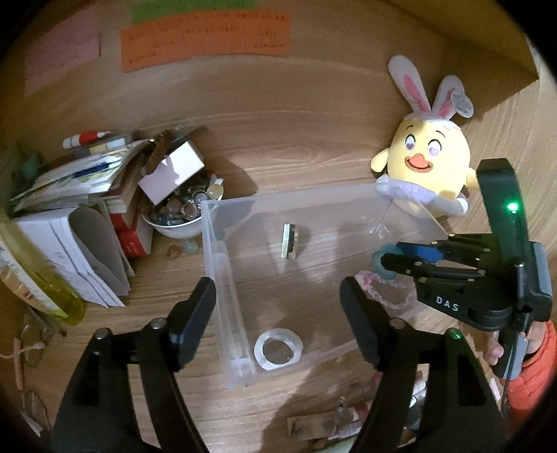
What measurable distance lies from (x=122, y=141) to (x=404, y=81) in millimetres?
406

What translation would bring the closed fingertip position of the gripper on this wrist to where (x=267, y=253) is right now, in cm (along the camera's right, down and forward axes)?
(-1.2, 0.0, 12.7)

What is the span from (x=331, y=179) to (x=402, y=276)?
21.5 centimetres

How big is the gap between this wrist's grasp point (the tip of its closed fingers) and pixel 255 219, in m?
0.110

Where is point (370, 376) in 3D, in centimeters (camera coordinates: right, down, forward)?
(9.0, 14.6, 15.5)

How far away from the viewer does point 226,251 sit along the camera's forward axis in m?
0.243

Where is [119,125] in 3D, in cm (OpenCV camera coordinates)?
(-20.4, -12.8, 19.7)

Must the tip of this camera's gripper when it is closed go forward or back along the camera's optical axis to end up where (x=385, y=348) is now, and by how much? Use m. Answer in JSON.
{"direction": "back", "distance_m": 0.067}

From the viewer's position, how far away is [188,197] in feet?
0.753

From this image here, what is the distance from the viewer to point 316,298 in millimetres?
219

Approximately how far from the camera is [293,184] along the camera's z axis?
358 mm

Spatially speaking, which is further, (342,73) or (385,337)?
(342,73)

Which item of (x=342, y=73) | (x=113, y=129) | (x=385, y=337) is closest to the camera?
(x=385, y=337)

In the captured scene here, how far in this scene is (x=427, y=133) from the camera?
24.4 centimetres

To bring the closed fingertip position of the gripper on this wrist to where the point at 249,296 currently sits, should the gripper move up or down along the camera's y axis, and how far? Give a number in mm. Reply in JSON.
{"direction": "down", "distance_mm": 40}

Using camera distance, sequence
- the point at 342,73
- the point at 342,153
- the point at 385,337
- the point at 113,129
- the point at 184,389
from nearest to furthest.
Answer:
1. the point at 385,337
2. the point at 184,389
3. the point at 113,129
4. the point at 342,73
5. the point at 342,153

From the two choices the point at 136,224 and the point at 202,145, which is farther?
the point at 202,145

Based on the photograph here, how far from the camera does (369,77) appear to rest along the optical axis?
254mm

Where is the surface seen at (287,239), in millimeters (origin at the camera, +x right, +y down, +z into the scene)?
(11, 16, 238)

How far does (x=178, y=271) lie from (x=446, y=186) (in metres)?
0.388

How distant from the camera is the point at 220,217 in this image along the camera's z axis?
21.1 centimetres

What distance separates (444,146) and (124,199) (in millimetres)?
414

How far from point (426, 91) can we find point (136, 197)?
494mm

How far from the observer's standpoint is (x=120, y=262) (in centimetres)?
18.9

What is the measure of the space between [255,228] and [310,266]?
0.078 metres

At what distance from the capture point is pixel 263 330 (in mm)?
190

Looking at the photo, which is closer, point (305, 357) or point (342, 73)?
point (305, 357)
